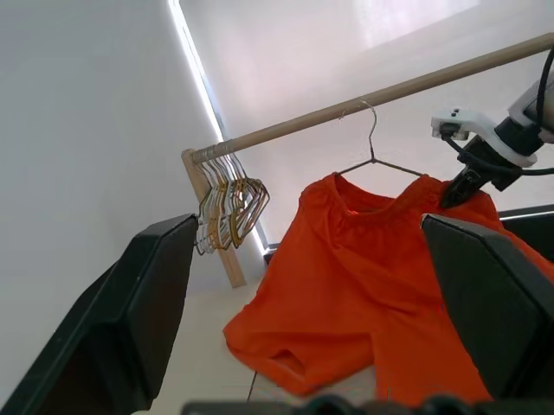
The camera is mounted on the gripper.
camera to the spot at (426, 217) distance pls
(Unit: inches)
4 in
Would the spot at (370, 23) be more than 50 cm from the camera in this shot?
yes
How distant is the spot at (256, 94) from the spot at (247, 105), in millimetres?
42 mm
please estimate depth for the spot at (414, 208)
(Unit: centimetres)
45 cm
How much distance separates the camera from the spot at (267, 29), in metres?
0.88 m
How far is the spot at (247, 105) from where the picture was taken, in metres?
0.96 m
